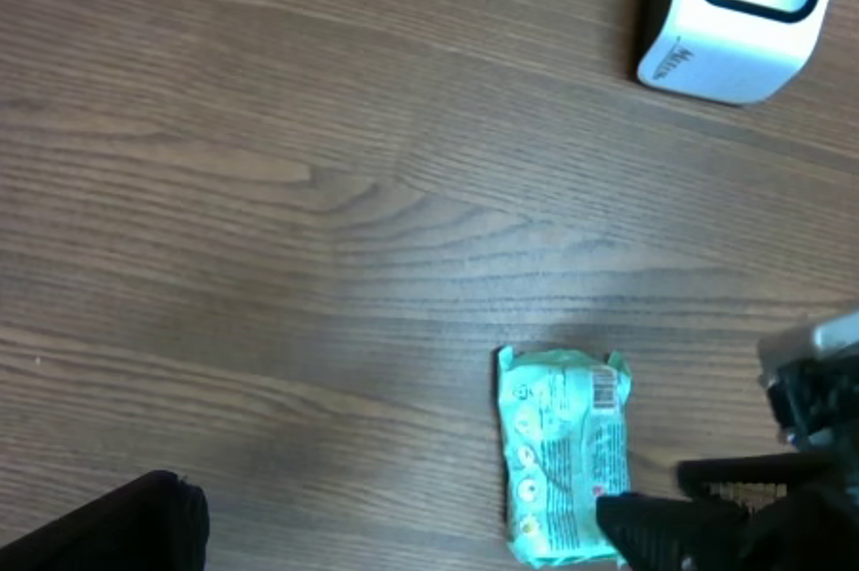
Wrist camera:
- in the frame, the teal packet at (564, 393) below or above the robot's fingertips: above
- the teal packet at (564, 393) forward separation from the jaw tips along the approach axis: 8.9 in
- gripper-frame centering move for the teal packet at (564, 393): 1.8 in right and 5.4 in down
